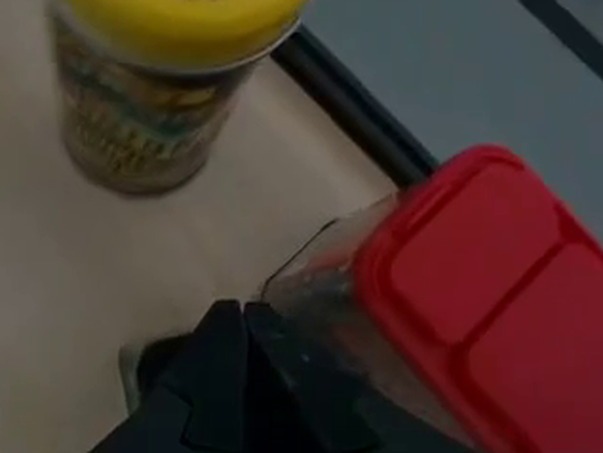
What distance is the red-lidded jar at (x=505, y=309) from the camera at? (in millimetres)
It's about 120 mm away.
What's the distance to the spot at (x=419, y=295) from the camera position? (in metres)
It's 0.117 m away.
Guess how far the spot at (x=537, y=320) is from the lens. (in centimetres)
It's roughly 12.2 cm from the lens.
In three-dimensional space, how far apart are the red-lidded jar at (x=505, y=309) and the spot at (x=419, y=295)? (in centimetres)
Looks like 1.6 cm.
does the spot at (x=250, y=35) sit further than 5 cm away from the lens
Yep
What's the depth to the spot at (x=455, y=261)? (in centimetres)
The depth is 11.9 cm.
